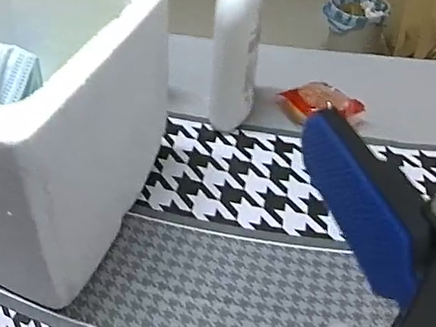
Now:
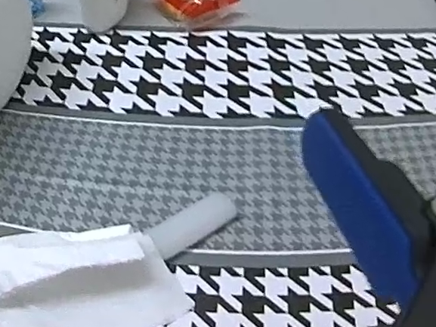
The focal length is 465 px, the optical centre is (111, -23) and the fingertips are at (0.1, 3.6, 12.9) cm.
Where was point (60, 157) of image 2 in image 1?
[188, 273]
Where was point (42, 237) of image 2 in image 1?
out of view
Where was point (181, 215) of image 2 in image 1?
out of view
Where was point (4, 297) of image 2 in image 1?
out of view
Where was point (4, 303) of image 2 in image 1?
out of view
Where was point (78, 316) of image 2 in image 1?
out of view
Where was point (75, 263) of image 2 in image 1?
out of view
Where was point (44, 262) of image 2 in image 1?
out of view
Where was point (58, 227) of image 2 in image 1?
out of view
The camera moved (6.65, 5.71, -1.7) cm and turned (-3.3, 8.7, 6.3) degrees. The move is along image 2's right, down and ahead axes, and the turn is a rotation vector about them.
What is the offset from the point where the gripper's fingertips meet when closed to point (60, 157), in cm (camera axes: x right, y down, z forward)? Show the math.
Match in image 1: (188, 273)
Lens distortion: too large to triangulate
Estimated depth ≈ 29.8 cm
Right of the camera ≈ -3.5 cm
Down from the camera ≈ 12.3 cm
From the fingertips = (right, down, depth) - fingertips = (-3.5, 12.3, 29.8) - (0.1, 3.6, 12.9) = (-3.6, 8.7, 16.9) cm
Would closing now pinch that exact spot? no
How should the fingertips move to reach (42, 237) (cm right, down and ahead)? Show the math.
Match in image 1: out of view, so can't triangulate
Estimated depth ≈ 22.3 cm
Right of the camera ≈ -3.8 cm
Down from the camera ≈ 14.2 cm
From the fingertips = (right, down, depth) - fingertips = (-3.8, 14.2, 22.3) - (0.1, 3.6, 12.9) = (-3.9, 10.6, 9.4) cm
Would closing now pinch that exact spot? no
